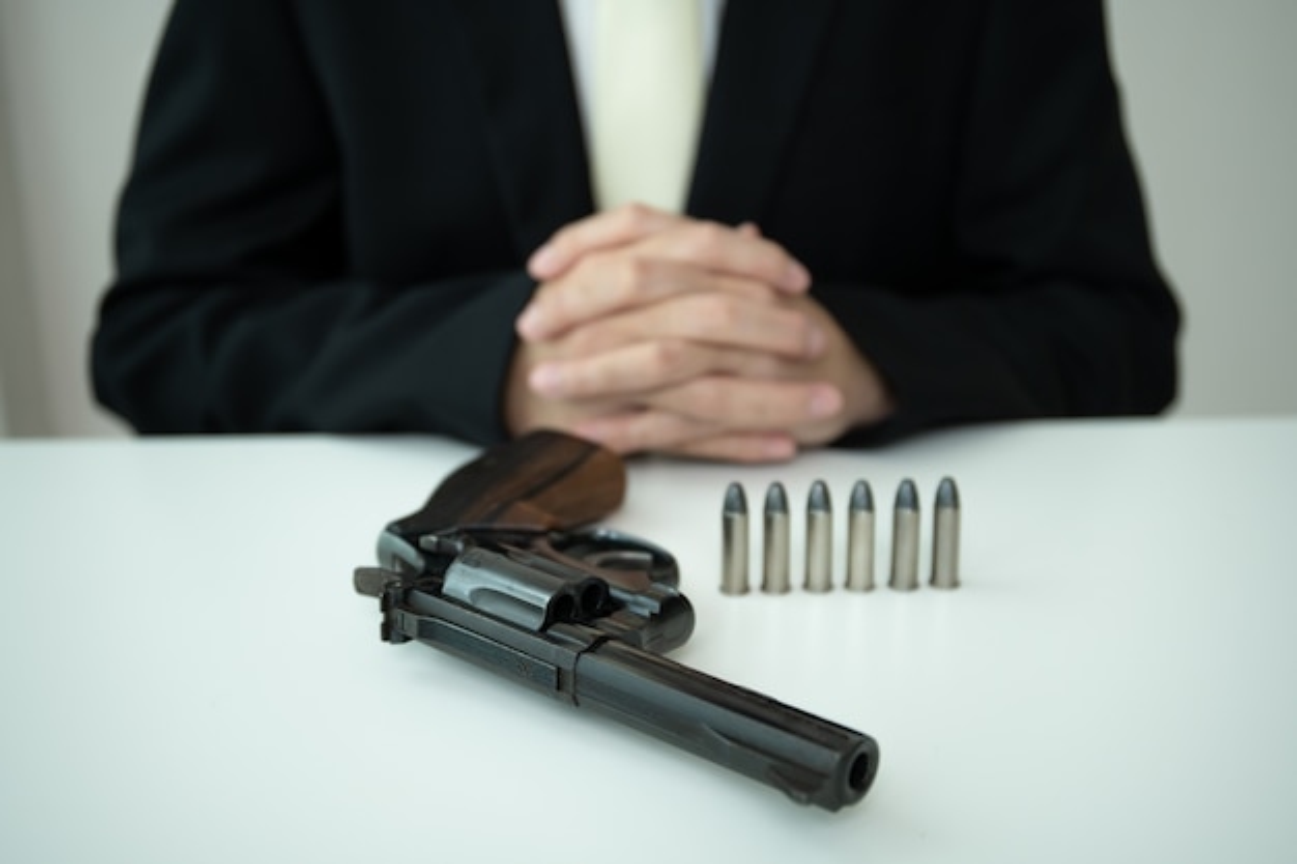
### What's the distance to the point at x=732, y=722 from the camera position (meters)?
About 0.460 m

### Can you tell me whether the gun barrel at pixel x=728, y=724 or the trigger guard at pixel x=618, y=556 is closer to the camera?
The gun barrel

### In three-dimensional space, how far apart are the point at x=829, y=7 and the gun barrel at pixel x=728, y=724 (meters)?
About 0.502 m

### Relative to the camera, is the wooden gun grip at pixel x=525, y=487 farther off than the point at x=829, y=7? Yes or no?
No

### Estimate the camera's range to the black handgun at pixel x=587, y=614. Give it in meters.
About 0.524 m

### Determine whether the bullet at pixel x=775, y=543 is positioned farther from the camera than the point at x=235, y=318. Yes or no?
No

